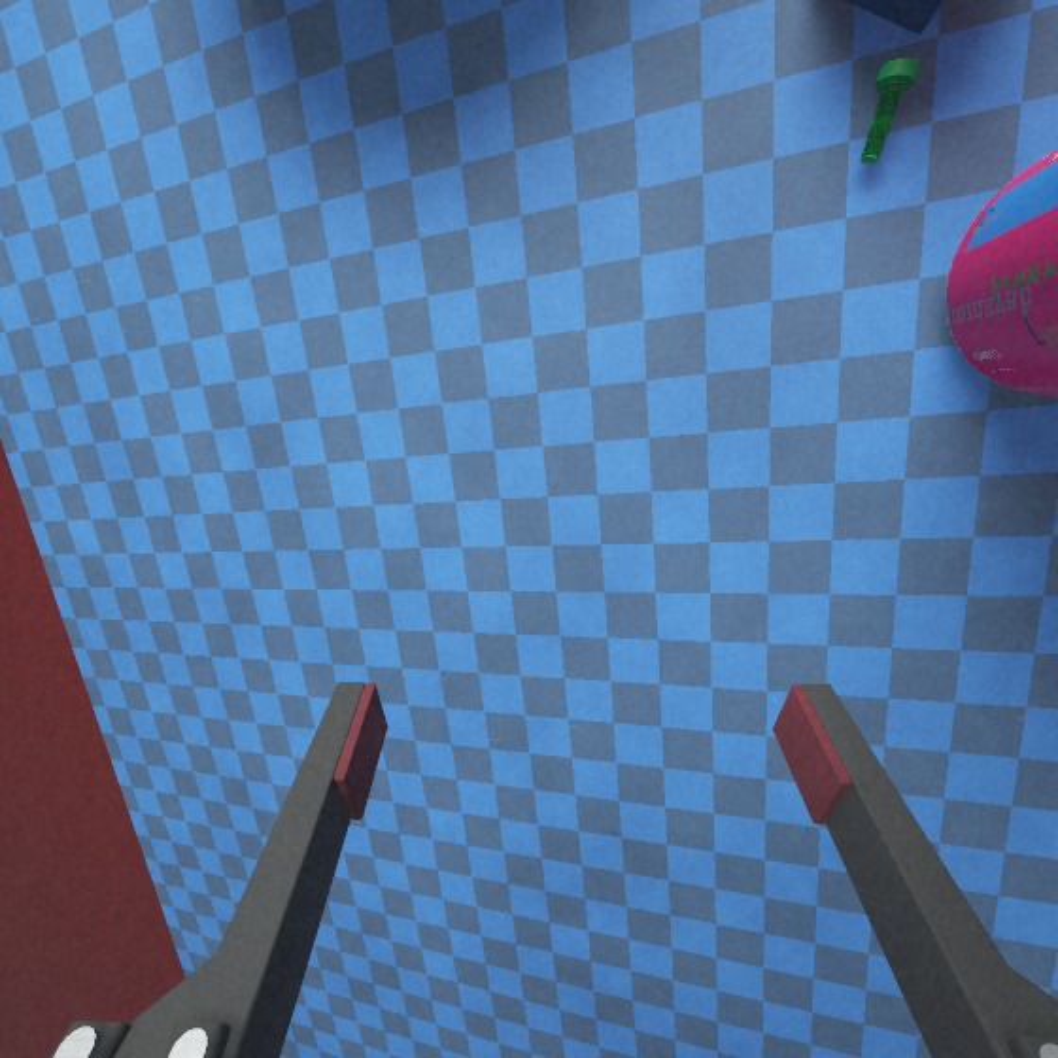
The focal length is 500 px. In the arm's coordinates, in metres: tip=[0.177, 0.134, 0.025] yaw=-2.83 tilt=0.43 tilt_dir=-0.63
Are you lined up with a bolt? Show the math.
Bolt: at (890, 89)
Going straight down, the gripper lands at: (619, 581)
Gap right in the picture ≈ 0.068 m
Gap up in the picture ≈ 0.153 m
Picture right, in the arm's axes = (cos(yaw), sin(yaw)) = (cos(-2.83), sin(-2.83)) = (-0.952, -0.307)
Picture up, in the arm's axes = (-sin(yaw), cos(yaw)) = (0.307, -0.952)
Move = gap right × picture right + gap up × picture up = 0.068 × (-0.952, -0.307) + 0.153 × (0.307, -0.952) = (-0.018, -0.167) m
Target = tip + move = (0.177, 0.134) + (-0.018, -0.167) = (0.159, -0.033) m
Length of the move = √((-0.018)² + (-0.167)²) = 0.168 m
Lined up (within 0.02 m)? 0.168 ≥ 0.02, so no
